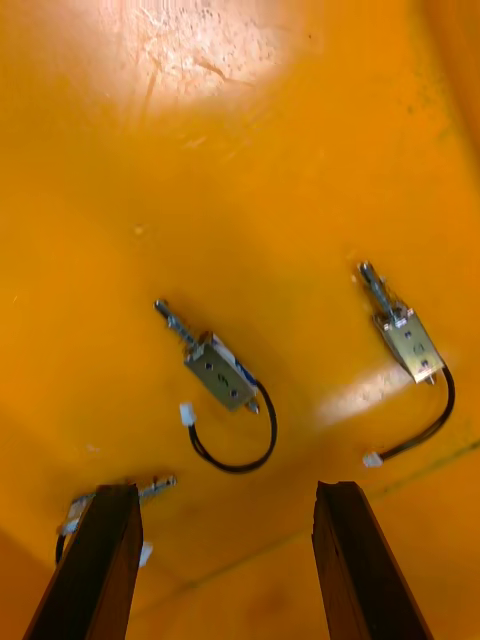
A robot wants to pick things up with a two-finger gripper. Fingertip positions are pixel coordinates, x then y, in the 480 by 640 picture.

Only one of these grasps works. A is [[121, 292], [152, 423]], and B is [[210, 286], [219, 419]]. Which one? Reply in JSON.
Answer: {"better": "B", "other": "misses"}

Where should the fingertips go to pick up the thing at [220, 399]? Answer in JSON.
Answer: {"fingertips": [[170, 372], [236, 315]]}

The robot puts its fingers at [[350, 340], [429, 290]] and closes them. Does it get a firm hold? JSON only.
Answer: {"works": true}

